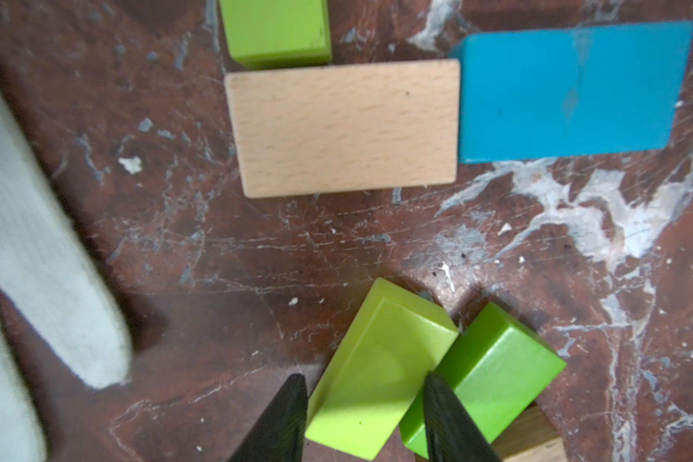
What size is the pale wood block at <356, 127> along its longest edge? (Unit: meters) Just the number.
0.059

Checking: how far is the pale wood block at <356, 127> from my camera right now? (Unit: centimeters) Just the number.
7.1

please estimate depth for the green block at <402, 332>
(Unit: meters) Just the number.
0.088

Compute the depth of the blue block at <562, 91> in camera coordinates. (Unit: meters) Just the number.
0.072

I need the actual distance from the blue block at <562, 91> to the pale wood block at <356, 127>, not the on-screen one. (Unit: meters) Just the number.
0.056

